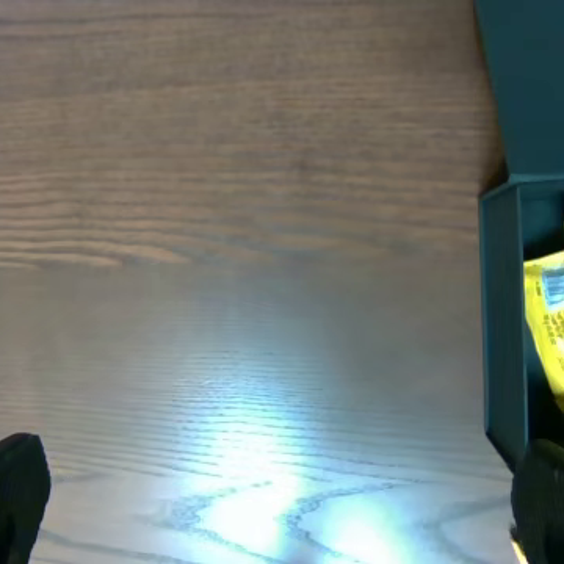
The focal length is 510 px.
Give the sideways direction in the photo in which the container @ 500,345 must be moved to align with the gripper.

left

Does moving the gripper forward 300 mm result in the fingertips passing the container @ 500,345?

yes

